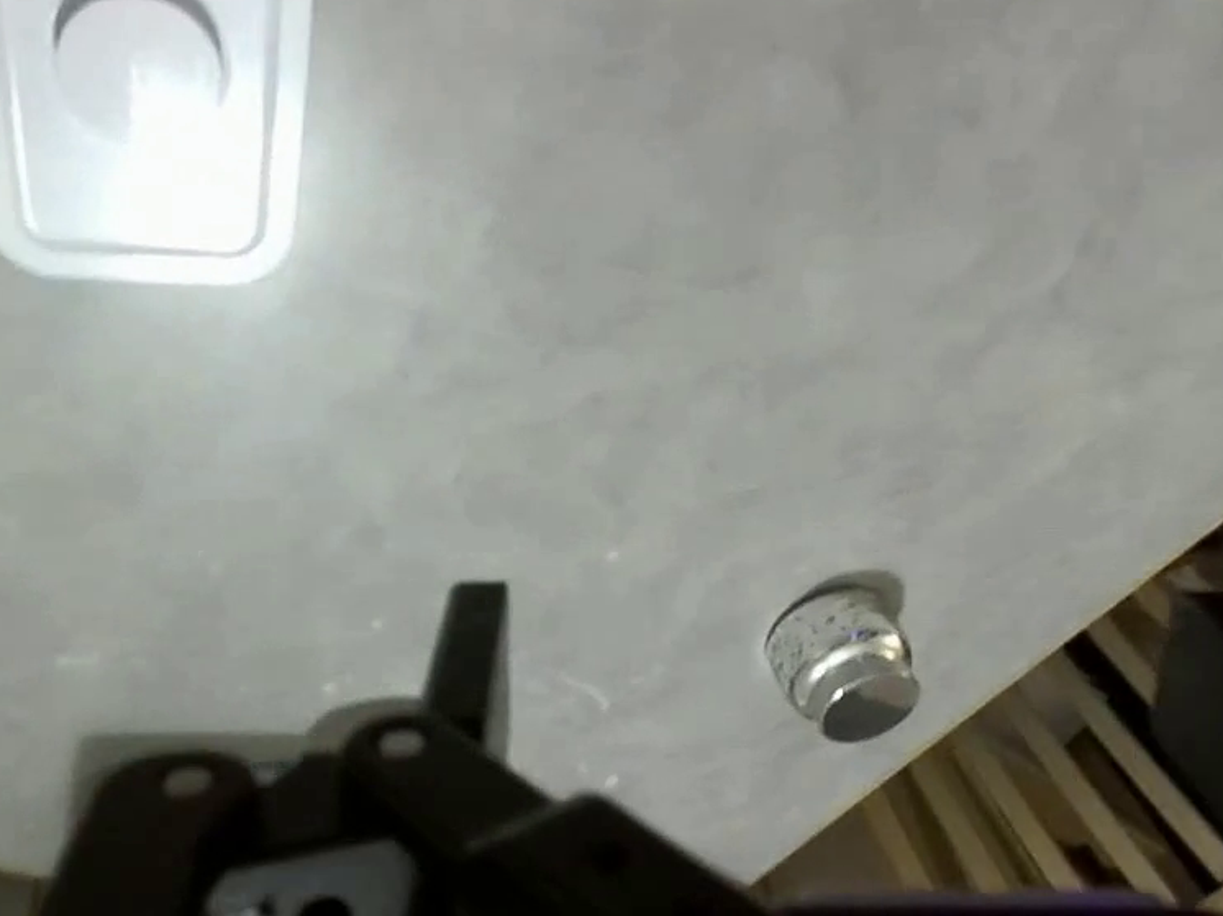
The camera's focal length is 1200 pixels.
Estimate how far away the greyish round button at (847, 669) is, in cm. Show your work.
Real size ≈ 9.6 cm
Endpoints: (806, 600), (884, 731)
Size in the image = √((884 - 806)² + (731 - 600)²) = 152 px
Depth = focal length · real size / size in the image = 1200 · 9.6 / 152 = 75.8 cm
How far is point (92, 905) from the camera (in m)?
0.092
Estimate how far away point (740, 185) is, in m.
0.515
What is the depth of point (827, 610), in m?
0.708
